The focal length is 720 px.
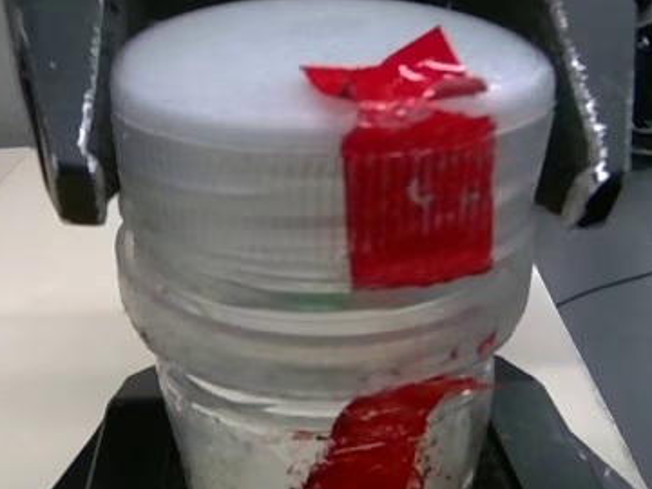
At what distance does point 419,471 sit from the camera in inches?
2.35

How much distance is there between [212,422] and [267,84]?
0.027 meters

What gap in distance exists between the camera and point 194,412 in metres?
0.059

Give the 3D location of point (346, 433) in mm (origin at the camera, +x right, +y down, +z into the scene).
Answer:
(2, 15, 56)

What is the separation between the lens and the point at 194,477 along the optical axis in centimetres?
6.2

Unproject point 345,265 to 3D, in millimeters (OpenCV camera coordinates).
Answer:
(1, 2, 53)

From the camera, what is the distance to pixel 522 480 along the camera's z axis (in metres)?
0.062

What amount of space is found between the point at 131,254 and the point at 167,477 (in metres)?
0.020

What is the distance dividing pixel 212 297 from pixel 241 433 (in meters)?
0.012

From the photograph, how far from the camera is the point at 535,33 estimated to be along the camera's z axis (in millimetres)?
69

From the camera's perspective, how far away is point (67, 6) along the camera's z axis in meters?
0.062

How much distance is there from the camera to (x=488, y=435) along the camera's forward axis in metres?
0.067

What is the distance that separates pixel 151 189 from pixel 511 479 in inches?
1.54

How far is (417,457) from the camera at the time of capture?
0.194 ft

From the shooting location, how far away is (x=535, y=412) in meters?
0.070

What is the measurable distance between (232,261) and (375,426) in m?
0.017

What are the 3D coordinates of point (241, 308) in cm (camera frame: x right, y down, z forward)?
(-0.6, 0.5, 5.3)

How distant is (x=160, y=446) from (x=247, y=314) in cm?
1.9
